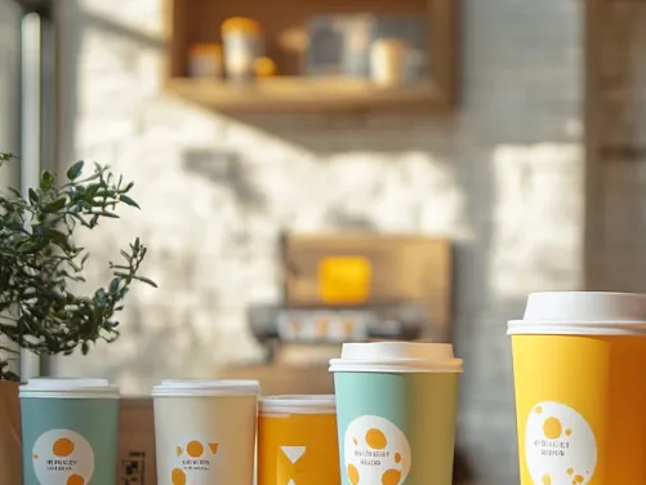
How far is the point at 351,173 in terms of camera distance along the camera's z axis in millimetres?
3951

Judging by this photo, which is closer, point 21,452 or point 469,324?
point 21,452

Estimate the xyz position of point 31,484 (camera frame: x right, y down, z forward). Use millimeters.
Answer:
(-249, 208, 1135)

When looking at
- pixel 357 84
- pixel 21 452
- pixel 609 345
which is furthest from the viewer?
pixel 357 84

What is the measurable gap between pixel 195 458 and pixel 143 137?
3019 mm

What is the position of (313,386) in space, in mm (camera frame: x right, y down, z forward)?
(-24, 384, 3494)

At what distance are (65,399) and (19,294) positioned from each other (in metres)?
0.13

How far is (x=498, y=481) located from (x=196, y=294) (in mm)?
1061

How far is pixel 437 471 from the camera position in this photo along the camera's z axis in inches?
40.8

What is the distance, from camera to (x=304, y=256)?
3.92 meters

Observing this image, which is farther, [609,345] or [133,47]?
[133,47]

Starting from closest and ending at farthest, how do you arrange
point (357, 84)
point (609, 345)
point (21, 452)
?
point (609, 345) → point (21, 452) → point (357, 84)

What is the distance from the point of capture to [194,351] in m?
3.96

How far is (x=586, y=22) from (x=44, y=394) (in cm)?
302

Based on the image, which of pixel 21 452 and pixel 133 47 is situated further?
pixel 133 47

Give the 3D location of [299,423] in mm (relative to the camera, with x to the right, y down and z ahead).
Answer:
(-20, 156, 1123)

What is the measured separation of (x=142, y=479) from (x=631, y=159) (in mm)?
3694

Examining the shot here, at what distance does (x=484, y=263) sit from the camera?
384 centimetres

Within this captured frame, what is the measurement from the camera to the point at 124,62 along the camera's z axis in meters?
4.10

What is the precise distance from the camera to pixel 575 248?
12.3 feet

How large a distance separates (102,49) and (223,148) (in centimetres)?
49

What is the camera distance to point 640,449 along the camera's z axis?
3.24 ft

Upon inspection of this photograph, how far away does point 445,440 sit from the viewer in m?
1.04
